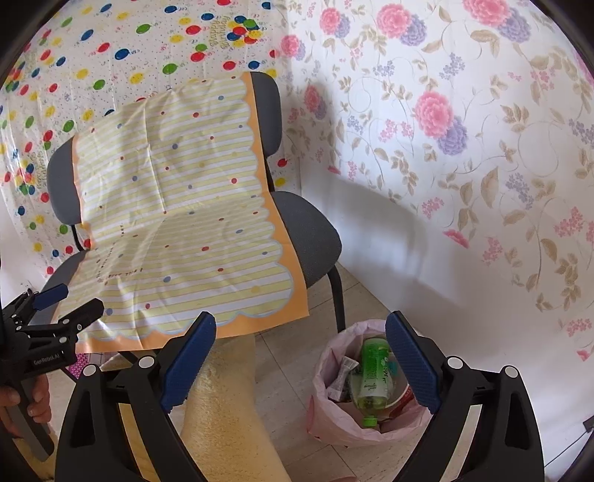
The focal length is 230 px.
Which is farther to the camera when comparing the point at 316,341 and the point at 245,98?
the point at 316,341

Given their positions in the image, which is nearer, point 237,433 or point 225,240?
point 237,433

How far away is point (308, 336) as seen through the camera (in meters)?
0.77

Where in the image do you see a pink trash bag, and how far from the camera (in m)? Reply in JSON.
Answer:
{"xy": [334, 426], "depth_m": 0.322}

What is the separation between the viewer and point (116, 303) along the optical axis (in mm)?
309

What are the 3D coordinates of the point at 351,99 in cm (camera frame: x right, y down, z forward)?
(15.6, -46.6, 56.6)

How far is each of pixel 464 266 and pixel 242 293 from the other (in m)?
0.51

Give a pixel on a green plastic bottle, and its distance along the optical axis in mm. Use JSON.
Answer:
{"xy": [373, 378], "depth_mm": 419}

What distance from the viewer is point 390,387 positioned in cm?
41.5

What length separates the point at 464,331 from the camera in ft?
1.64

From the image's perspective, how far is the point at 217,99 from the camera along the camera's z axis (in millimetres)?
470

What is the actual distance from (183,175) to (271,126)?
10.47 inches

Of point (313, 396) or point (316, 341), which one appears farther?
point (316, 341)

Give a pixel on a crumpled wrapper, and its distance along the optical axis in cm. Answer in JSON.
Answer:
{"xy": [343, 375], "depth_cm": 40.8}

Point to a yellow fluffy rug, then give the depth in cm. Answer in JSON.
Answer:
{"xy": [230, 408], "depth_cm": 30.4}

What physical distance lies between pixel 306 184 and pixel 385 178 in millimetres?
482

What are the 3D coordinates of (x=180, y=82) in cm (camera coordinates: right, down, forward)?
(-41.9, -60.0, 55.3)

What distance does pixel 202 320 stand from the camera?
97mm

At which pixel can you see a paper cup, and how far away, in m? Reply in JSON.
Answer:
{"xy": [399, 399], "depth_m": 0.384}

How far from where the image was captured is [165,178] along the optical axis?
50.9 centimetres

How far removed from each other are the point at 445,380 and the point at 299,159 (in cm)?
103.0

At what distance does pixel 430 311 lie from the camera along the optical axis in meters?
0.62
